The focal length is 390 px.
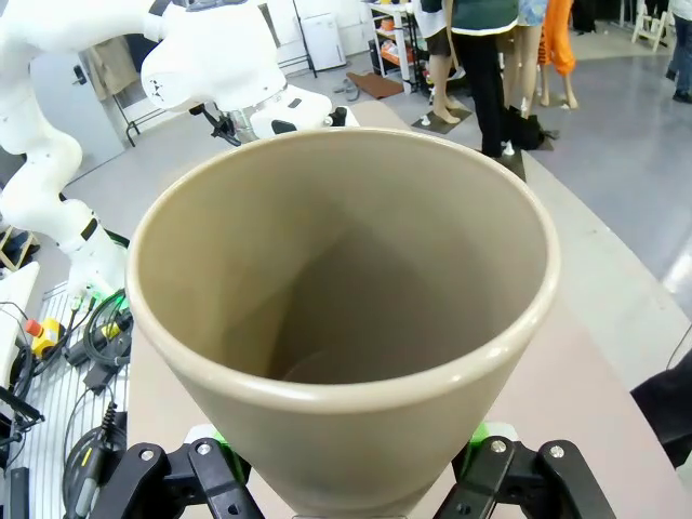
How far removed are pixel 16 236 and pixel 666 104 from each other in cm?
564.2

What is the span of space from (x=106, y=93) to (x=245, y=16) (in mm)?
3699

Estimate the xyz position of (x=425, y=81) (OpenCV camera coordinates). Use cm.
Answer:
(58.5, -147.3, 269.9)

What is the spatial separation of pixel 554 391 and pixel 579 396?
0.03 m

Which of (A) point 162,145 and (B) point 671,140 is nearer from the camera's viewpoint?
(B) point 671,140

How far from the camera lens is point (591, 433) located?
32.9 centimetres

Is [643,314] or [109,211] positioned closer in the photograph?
[643,314]

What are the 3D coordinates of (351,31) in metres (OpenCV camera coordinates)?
(0.034, -2.514, 3.517)

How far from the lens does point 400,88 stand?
9.411ft

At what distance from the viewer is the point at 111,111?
3.18 m

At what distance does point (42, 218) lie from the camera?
618 millimetres

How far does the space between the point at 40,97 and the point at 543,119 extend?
4.34 m

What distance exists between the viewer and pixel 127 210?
2559 mm

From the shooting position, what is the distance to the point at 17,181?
548mm

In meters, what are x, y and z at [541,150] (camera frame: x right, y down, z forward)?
(1.121, -0.724, 2.018)

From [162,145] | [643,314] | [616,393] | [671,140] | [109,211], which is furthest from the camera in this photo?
[162,145]

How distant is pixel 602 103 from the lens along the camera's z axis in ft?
7.55

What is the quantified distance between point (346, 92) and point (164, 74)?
300.8 centimetres

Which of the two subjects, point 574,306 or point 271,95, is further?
point 574,306

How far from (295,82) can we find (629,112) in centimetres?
298.5

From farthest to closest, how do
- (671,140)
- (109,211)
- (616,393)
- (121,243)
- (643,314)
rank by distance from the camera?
1. (109,211)
2. (671,140)
3. (643,314)
4. (121,243)
5. (616,393)

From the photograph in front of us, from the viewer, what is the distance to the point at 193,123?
3378 millimetres

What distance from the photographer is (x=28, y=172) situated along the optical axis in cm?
56.8
